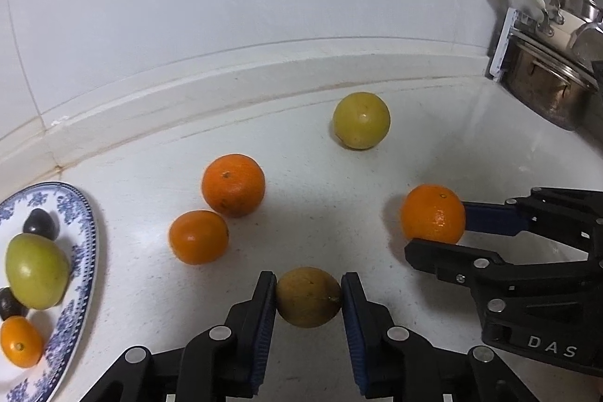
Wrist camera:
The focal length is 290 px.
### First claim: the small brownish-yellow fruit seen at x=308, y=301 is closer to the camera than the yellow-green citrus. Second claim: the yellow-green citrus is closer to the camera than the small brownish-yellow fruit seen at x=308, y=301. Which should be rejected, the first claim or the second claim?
the second claim

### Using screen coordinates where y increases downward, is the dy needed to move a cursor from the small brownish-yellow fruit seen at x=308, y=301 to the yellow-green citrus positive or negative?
negative

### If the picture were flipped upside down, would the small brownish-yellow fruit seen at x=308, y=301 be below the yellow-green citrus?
no

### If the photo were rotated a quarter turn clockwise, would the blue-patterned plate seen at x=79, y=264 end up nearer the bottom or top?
top

